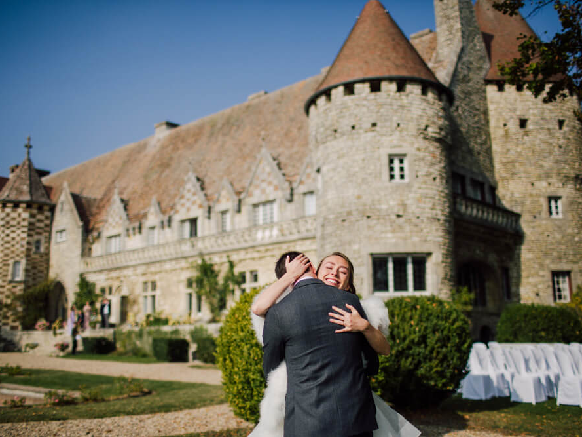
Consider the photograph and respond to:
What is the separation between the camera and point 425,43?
20319mm

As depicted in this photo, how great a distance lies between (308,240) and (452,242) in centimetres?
484

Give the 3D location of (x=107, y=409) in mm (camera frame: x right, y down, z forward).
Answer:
(-2973, 3090, 8276)

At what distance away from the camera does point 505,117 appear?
1927cm

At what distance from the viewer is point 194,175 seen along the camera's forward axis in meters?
22.9

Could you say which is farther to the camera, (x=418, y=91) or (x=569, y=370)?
(x=418, y=91)

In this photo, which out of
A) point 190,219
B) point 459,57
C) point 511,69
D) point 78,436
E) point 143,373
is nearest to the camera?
point 78,436

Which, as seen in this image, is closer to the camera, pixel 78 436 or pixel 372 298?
pixel 372 298

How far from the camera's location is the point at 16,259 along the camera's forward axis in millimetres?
26572

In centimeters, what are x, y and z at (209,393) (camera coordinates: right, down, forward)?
(-157, 339, 987)

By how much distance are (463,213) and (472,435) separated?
10242 mm

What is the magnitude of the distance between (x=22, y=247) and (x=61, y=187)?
6.47 metres

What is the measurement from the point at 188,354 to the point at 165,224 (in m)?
7.32

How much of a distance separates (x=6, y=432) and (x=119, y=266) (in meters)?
18.5

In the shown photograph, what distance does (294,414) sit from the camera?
2893 millimetres

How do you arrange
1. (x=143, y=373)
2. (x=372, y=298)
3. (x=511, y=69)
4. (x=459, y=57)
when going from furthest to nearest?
(x=459, y=57)
(x=143, y=373)
(x=511, y=69)
(x=372, y=298)

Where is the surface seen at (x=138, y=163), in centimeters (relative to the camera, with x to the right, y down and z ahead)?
(-863, -311, 2884)

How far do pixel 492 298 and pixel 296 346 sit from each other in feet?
53.4

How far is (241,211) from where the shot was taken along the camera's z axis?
2042 cm

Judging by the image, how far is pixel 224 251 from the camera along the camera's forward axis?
20.0 meters

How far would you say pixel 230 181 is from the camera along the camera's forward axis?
21.7m

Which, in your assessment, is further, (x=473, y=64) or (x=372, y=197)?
(x=473, y=64)

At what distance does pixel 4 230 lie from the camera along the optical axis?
26.5 metres
